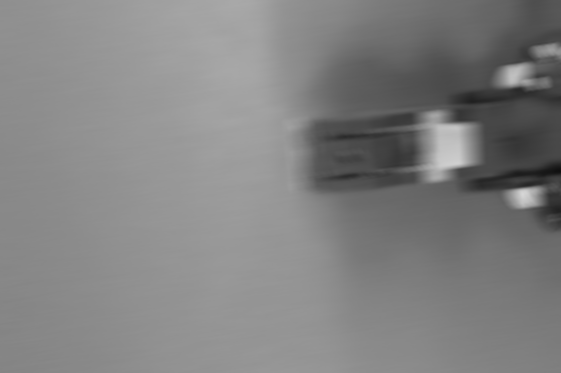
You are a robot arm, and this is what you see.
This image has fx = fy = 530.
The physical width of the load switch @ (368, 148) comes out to 4.3 cm.
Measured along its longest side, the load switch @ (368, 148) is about 12.1 cm.
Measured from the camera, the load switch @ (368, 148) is 28.8 cm away.
